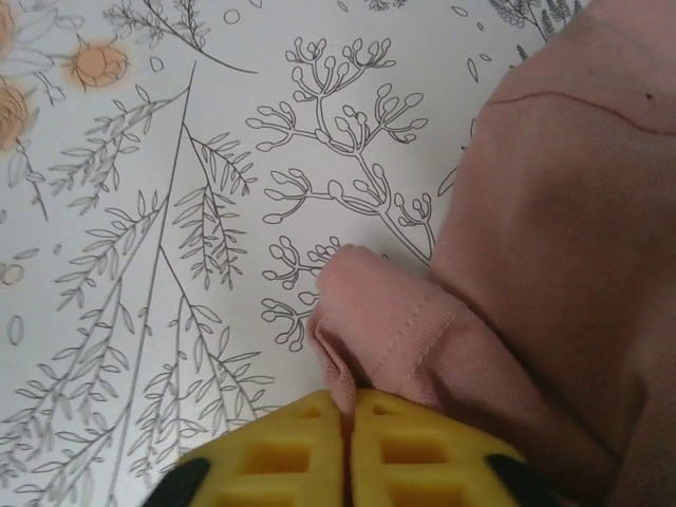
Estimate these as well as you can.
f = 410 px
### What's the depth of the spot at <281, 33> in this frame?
5.4 inches.

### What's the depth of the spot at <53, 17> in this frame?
5.8 inches.

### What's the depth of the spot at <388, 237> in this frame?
4.4 inches.

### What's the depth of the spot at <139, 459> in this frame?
3.9 inches.

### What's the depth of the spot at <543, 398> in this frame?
3.3 inches.

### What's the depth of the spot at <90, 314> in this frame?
4.4 inches.

